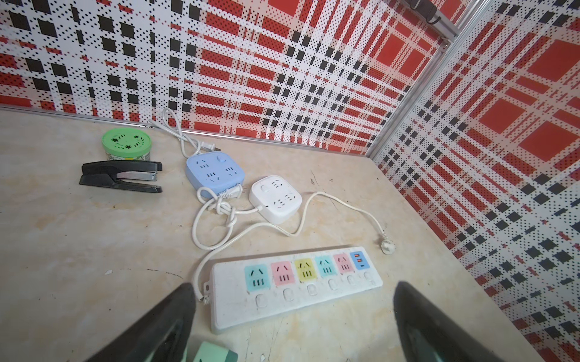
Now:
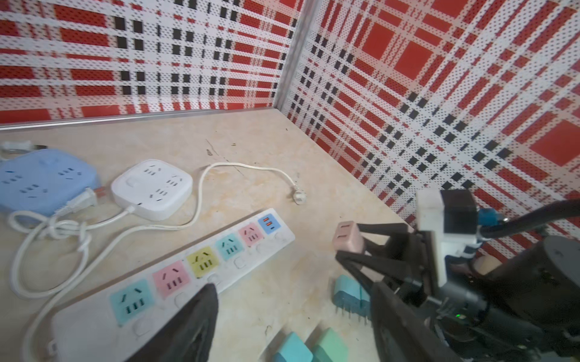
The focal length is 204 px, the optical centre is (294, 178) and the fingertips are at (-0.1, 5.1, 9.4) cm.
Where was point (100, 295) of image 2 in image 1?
[239, 264]
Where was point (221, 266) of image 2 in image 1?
[318, 280]
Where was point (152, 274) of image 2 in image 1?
[270, 263]
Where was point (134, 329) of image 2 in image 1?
[256, 300]
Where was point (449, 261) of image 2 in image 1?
out of view
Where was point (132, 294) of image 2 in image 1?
[257, 273]
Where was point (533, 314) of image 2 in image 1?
out of view
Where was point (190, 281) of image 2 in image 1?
[295, 281]
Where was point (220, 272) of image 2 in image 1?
[317, 285]
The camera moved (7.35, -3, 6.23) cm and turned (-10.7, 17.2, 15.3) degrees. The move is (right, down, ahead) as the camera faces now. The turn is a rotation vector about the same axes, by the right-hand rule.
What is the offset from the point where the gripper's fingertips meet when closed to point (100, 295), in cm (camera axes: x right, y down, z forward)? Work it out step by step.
Same point in image 1: (239, 264)
Lens distortion: small
Corrected for the turn = (239, 264) rotated by (10.7, -17.2, -15.3) degrees = (195, 249)
Parallax in x = 195 − 100 = 95 px
Pixels from centre = 195 − 294 = -99 px
Depth = (focal length × move right − pixels from centre × move ahead) ÷ parallax = (204 × 7.35 − (-99) × 6.23) ÷ 95 = (1499.4 − (-616.77)) ÷ 95 = 2116.17 ÷ 95 = 22.3 cm
Right of the camera ≈ -21.3 cm
Down from the camera ≈ 12.0 cm
Offset = (right, down, depth) − fingertips = (-21.3, 12.0, 22.3) − (-0.1, 5.1, 9.4) = (-21.2, 6.9, 12.9) cm
Between the fingers? no
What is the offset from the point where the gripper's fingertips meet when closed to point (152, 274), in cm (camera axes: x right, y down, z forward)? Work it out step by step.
Same point in image 1: (270, 263)
Lens distortion: small
Corrected for the turn = (270, 263) rotated by (10.7, -17.2, -15.3) degrees = (227, 237)
Parallax in x = 227 − 152 = 75 px
Pixels from centre = 227 − 294 = -67 px
Depth = (focal length × move right − pixels from centre × move ahead) ÷ parallax = (204 × 7.35 − (-67) × 6.23) ÷ 75 = (1499.4 − (-417.41)) ÷ 75 = 1916.81 ÷ 75 = 25.6 cm
Right of the camera ≈ -17.9 cm
Down from the camera ≈ 11.2 cm
Offset = (right, down, depth) − fingertips = (-17.9, 11.2, 25.6) − (-0.1, 5.1, 9.4) = (-17.8, 6.1, 16.2) cm
Between the fingers? no
